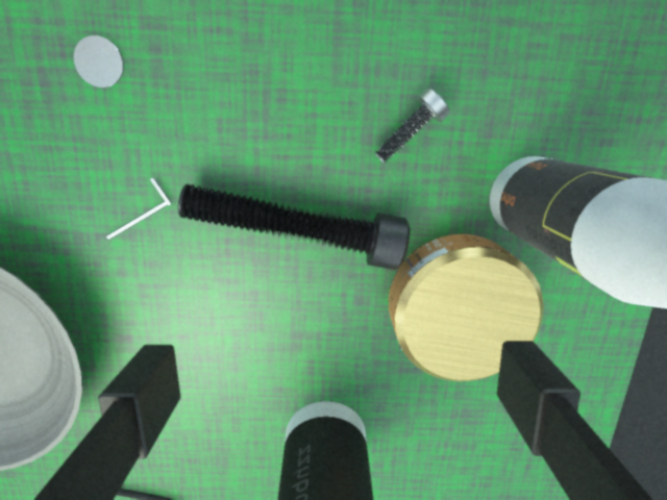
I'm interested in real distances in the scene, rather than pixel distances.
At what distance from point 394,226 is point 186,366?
0.556 ft

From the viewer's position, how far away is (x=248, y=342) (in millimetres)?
274

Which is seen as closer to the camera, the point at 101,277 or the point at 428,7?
the point at 428,7

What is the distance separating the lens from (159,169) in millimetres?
238

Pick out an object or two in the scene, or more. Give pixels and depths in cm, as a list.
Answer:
- can [463, 306]: 23.0 cm
- hex key [146, 214]: 24.3 cm
- coin [98, 61]: 21.9 cm
- bottle [590, 223]: 15.5 cm
- bolt [267, 217]: 22.6 cm

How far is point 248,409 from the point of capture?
0.953 ft

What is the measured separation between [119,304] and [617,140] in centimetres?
31.7

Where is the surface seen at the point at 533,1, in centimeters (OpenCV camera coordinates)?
(10.4, -12.9, 21.5)

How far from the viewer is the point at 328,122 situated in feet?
0.761

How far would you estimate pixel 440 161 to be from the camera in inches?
9.45

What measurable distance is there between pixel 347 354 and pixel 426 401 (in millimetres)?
68

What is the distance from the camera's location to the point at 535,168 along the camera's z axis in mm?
215

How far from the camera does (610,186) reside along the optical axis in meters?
0.158

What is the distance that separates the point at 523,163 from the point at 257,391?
22.2cm

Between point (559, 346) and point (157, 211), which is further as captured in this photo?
point (559, 346)

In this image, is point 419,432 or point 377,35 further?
point 419,432

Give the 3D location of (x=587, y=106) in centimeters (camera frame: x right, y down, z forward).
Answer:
(14.2, -8.0, 23.2)

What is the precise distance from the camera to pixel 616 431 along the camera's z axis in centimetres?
127.3
